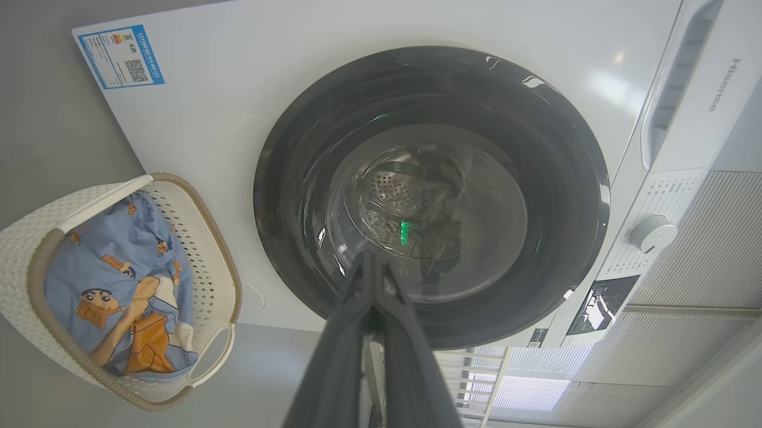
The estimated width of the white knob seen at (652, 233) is 5.1 centimetres.
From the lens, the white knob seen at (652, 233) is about 37.3 centimetres away.
